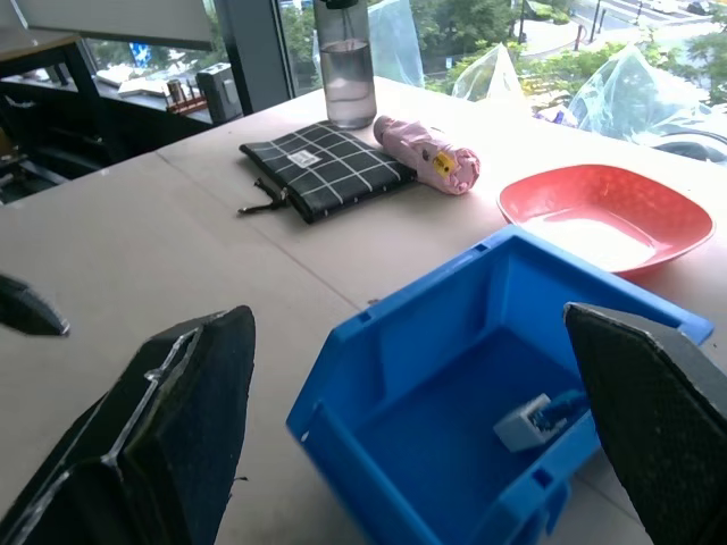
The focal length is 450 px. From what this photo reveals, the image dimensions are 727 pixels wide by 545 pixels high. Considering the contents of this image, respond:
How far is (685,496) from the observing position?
0.064m

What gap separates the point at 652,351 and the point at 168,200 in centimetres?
60.3

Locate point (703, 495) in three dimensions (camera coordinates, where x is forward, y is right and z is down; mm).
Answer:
(60, 47, 30)

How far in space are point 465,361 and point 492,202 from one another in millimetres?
239

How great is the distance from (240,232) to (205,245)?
0.041m

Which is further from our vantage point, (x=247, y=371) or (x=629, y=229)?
(x=629, y=229)

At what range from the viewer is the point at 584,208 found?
1.495ft

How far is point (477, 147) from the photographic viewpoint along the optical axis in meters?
0.587

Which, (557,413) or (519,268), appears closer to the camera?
(557,413)

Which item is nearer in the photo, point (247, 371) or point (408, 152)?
point (247, 371)

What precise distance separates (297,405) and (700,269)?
0.349m

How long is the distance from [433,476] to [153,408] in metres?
0.212

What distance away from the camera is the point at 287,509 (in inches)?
9.27

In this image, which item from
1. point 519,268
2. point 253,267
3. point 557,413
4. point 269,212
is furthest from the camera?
point 269,212

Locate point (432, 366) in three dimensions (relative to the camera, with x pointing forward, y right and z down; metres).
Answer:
(0.297, 0.049, 0.061)

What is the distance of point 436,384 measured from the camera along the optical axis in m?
0.291

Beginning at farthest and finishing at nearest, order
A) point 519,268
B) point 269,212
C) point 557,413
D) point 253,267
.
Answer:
point 269,212, point 253,267, point 519,268, point 557,413

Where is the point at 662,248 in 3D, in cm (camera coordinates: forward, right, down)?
(39.3, 26.8, -2.3)

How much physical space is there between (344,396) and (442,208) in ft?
0.946

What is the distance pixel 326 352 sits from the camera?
242mm

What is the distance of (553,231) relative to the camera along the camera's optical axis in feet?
1.413

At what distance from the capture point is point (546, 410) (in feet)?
0.796

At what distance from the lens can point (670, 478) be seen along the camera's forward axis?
66 millimetres
